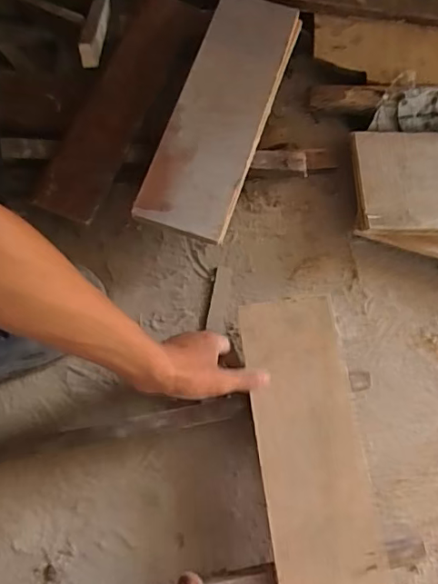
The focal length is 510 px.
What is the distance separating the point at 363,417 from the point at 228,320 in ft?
0.658

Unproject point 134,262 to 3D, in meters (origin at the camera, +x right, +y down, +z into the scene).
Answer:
(-0.109, -0.043, 0.659)

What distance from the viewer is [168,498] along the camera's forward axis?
0.621m

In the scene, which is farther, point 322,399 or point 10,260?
point 322,399

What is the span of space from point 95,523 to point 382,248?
47.7 cm

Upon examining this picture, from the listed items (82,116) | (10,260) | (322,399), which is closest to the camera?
(10,260)

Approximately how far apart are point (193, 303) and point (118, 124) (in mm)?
252

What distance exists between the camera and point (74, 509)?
0.612 meters

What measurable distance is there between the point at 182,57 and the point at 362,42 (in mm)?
268

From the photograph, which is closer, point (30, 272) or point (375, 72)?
point (30, 272)

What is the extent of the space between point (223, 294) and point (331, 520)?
274 mm

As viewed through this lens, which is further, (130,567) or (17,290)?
(130,567)

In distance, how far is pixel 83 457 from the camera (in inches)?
24.43

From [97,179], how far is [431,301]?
17.69 inches

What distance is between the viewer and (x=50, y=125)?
0.650 metres

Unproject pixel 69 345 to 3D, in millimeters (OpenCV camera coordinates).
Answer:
(-125, 41, 440)

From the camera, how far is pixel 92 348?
0.447m

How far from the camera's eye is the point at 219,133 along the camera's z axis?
0.615 metres

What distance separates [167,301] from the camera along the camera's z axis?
2.147ft

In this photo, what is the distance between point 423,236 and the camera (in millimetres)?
643

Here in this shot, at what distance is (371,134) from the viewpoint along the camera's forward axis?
67.2 cm

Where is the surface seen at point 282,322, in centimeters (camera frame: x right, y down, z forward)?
(7.2, 3.0, 58.6)

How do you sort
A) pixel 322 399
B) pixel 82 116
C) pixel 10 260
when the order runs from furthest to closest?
pixel 82 116
pixel 322 399
pixel 10 260
